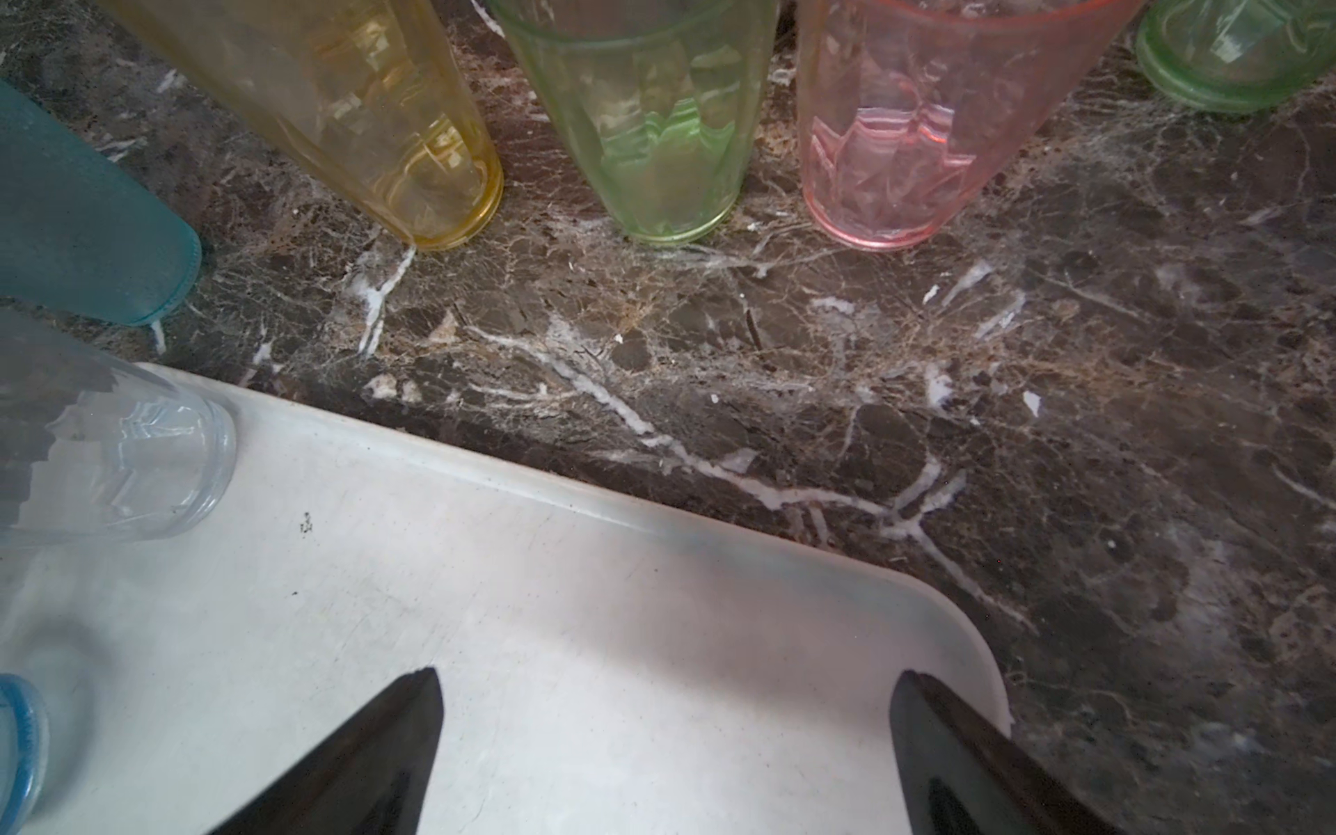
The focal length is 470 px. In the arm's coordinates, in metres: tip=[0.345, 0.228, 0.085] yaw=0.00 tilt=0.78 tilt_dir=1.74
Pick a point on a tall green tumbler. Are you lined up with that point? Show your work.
Tall green tumbler: at (647, 74)
Where the gripper would land if lowered vertically: (691, 654)
Offset right in the picture ≈ 0.002 m
Offset up in the picture ≈ 0.134 m
Picture right, in the arm's axes = (cos(yaw), sin(yaw)) = (cos(0.00), sin(0.00)) = (1.000, 0.000)
Picture up, in the arm's axes = (-sin(yaw), cos(yaw)) = (0.000, 1.000)
Move = offset right · picture right + offset up · picture up = 0.002 · (1.000, 0.000) + 0.134 · (0.000, 1.000) = (0.002, 0.134) m
New position = tip + move = (0.345, 0.228) + (0.002, 0.134) = (0.347, 0.362) m
Distance to move = √(0.002² + 0.134²) = 0.134 m
Lined up (within 0.02 m)? 0.134 ≥ 0.02, so no
